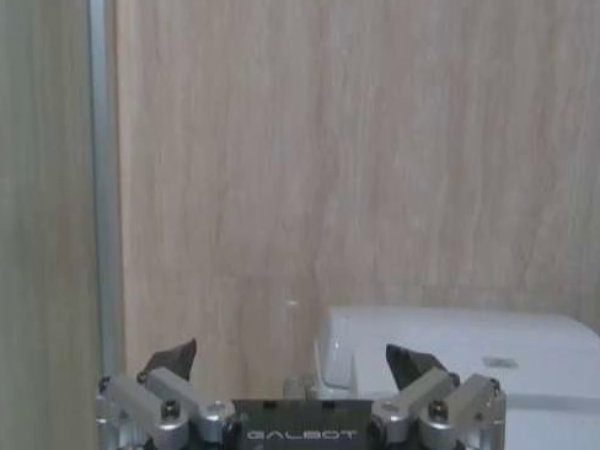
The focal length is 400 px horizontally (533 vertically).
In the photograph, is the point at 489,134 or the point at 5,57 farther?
the point at 489,134

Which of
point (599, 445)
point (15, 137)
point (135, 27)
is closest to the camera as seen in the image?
point (599, 445)

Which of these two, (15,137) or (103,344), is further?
(103,344)

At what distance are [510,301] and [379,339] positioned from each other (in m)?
0.339

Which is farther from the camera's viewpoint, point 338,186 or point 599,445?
point 338,186

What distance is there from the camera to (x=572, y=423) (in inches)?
17.28

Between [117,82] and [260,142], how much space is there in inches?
10.29

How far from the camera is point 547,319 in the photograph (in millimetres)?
656

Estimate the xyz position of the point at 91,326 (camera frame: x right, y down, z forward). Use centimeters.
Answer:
(-37.8, 13.7, 69.9)

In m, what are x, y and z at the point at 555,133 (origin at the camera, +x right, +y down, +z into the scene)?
(0.460, -0.124, 0.749)

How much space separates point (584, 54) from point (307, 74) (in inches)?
19.41

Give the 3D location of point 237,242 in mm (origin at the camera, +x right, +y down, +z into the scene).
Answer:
(-114, 24, 718)

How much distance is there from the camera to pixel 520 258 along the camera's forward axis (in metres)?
0.767

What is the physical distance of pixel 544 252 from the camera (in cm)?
76.9

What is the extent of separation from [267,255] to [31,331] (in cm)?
38.1

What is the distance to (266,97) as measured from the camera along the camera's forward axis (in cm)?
70.1

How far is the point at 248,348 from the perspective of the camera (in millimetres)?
734

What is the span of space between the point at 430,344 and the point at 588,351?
8.34 inches

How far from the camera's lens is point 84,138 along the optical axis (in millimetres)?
649

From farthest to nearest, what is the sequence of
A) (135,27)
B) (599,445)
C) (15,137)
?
(135,27) → (15,137) → (599,445)

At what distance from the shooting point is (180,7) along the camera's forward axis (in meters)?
0.677

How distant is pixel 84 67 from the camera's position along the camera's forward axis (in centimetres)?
63.8

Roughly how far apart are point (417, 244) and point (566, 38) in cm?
37.4
